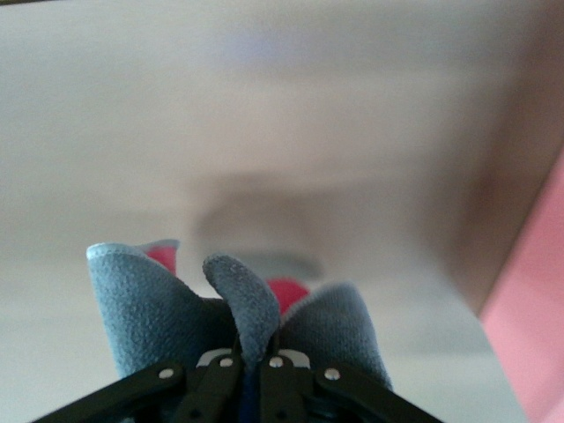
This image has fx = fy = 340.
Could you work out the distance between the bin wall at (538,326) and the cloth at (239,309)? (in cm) I get 23.1 cm.
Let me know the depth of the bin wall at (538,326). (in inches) Close to 9.4 in.
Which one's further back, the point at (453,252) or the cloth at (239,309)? It would be the point at (453,252).
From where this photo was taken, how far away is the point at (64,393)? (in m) Close to 0.354 m.
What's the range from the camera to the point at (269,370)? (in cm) The depth is 11.3 cm.
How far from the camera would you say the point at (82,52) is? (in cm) The camera is 18.1 cm from the point at (82,52).
